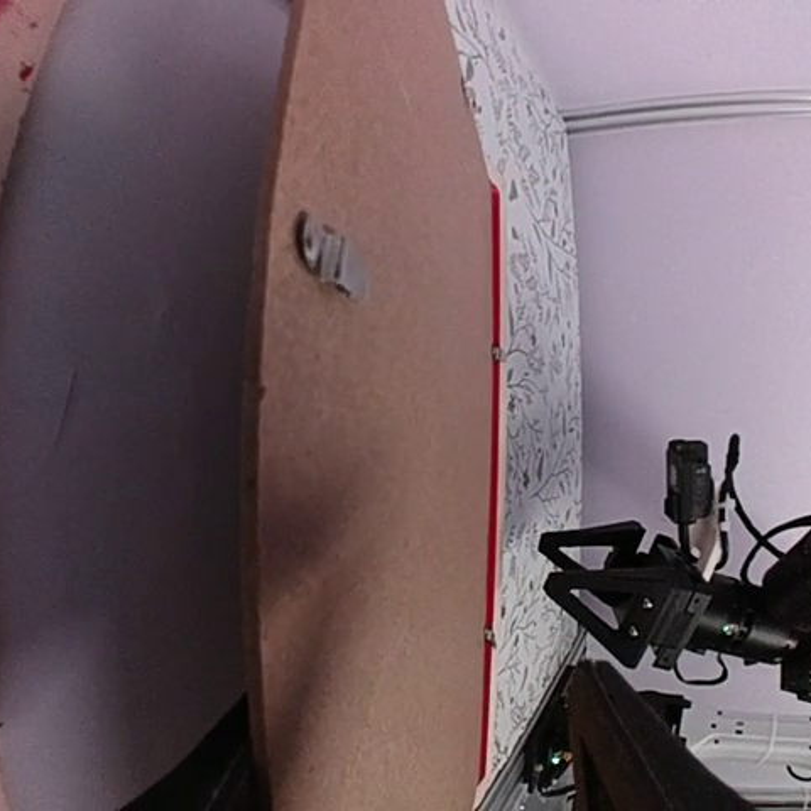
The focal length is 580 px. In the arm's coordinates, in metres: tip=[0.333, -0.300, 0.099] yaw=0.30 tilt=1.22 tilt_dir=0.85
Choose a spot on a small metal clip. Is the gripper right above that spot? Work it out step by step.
Small metal clip: pixel (330, 254)
Spot straight below the gripper: (336, 667)
Gap right in the image ≈ -0.006 m
Gap up in the image ≈ 0.078 m
Image right, in the arm's axes = (cos(yaw), sin(yaw)) = (cos(0.30), sin(0.30)) = (0.955, 0.296)
Image up, in the arm's axes = (-sin(yaw), cos(yaw)) = (-0.296, 0.955)
Move = gap right · image right + gap up · image up = -0.006 · (0.955, 0.296) + 0.078 · (-0.296, 0.955) = (-0.029, 0.073) m
Target = tip + move = (0.333, -0.300) + (-0.029, 0.073) = (0.304, -0.227) m
Distance to move = √((-0.029)² + 0.073²) = 0.079 m
Lined up (within 0.02 m)? 0.079 ≥ 0.02, so no
